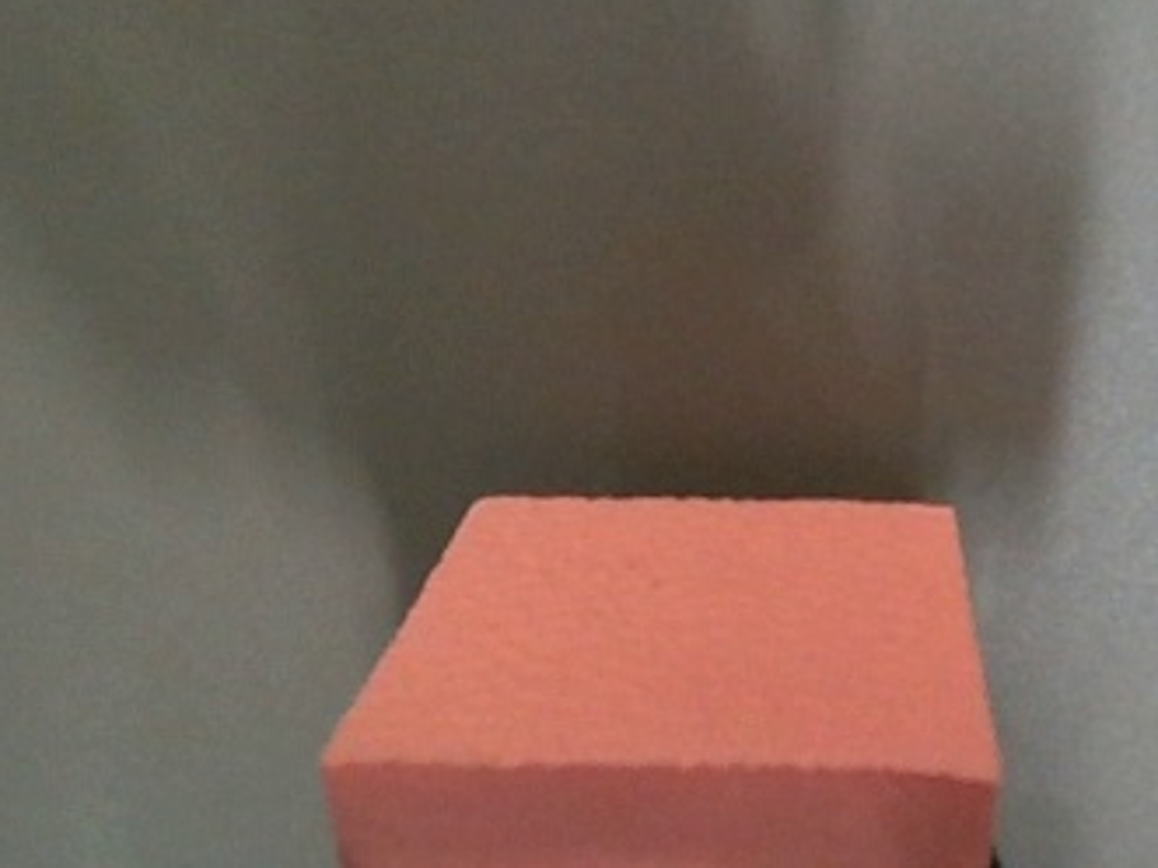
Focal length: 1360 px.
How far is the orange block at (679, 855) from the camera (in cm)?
11.8
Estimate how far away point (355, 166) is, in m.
0.171
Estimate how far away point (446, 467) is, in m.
0.183
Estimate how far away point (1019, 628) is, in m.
0.183
